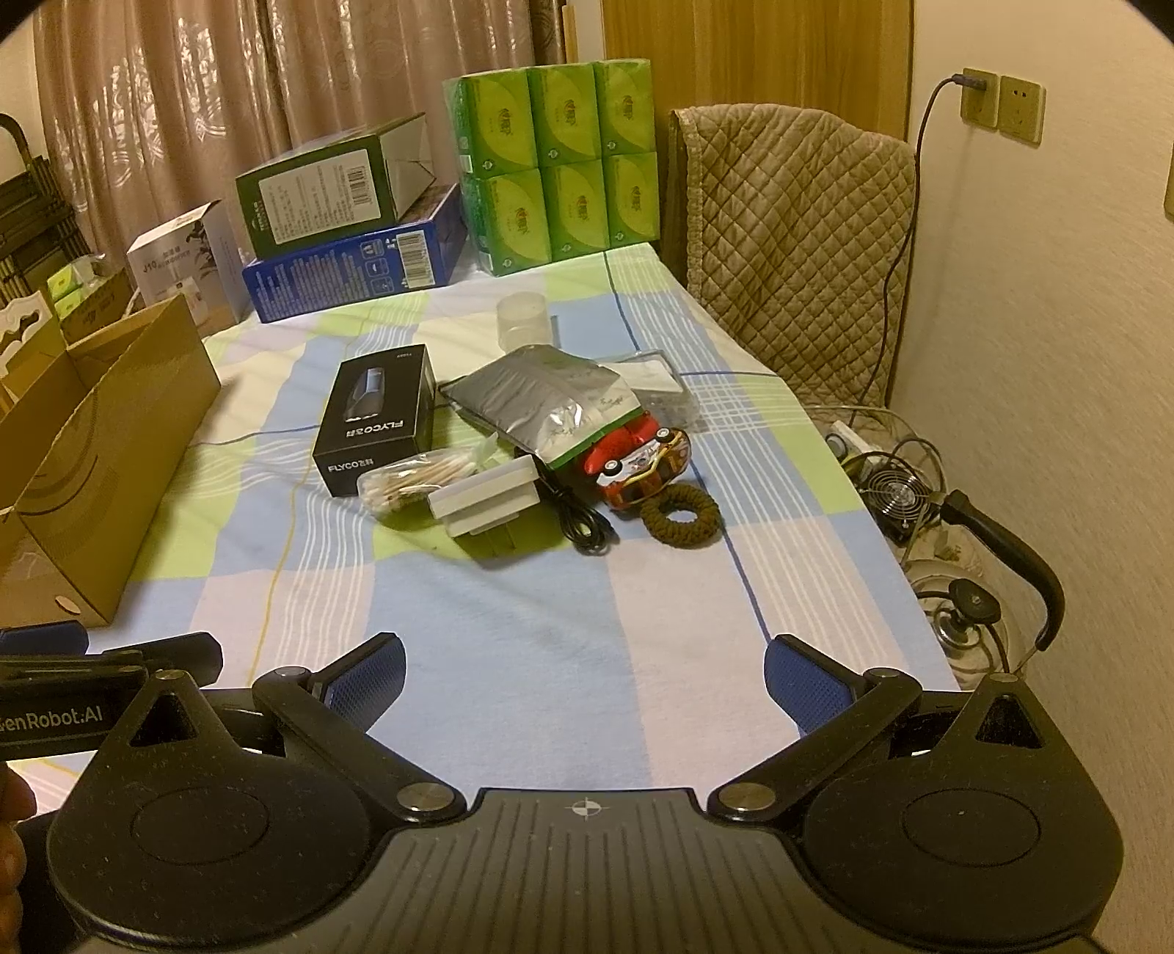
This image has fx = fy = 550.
Is the cardboard box at <348, 183> lost if only the right half of the frame is kept? Answer in JSON.
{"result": "yes"}

Going by the picture, should the smaller dark box at <376, 419> be shifted right or left to make it more off-centre? Answer in JSON.
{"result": "left"}

Suppose a fan blew on the cardboard box at <348, 183> from the side that faces away from the centre of the picture. Which way would it get pushed, left or right? Answer in JSON.
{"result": "right"}

